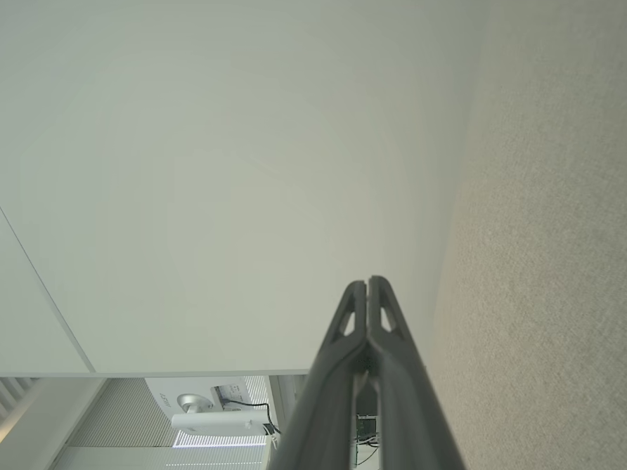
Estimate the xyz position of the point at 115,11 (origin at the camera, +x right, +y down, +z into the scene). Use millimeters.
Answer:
(-257, -293, 473)

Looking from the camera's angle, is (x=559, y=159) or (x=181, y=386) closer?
(x=559, y=159)

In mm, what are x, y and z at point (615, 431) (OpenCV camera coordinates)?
(145, 96, 145)

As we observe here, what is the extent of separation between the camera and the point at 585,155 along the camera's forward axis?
16.5cm

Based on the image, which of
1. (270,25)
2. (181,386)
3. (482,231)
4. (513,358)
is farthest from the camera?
(181,386)

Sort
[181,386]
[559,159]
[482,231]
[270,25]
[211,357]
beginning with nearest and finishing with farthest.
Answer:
[559,159], [482,231], [270,25], [211,357], [181,386]

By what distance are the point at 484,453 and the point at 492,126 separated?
29.3 centimetres

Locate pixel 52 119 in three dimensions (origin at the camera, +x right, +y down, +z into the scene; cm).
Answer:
(-38.9, -17.3, 56.0)

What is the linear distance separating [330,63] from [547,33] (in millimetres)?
301

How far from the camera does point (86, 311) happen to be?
0.792 m

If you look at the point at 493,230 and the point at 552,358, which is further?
the point at 493,230

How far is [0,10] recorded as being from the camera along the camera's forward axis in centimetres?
49.4

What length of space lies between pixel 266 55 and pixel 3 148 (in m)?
0.463

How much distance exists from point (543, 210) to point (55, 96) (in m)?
0.648

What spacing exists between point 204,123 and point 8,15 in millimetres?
289

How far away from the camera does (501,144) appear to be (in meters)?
0.269

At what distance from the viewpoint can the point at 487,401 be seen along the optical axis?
0.281 m

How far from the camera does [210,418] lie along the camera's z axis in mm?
1114

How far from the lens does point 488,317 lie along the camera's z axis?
279 millimetres

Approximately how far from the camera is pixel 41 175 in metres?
0.615

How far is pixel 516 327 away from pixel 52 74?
0.661 m

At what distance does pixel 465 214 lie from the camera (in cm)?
35.5

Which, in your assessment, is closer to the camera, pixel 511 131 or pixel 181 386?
pixel 511 131
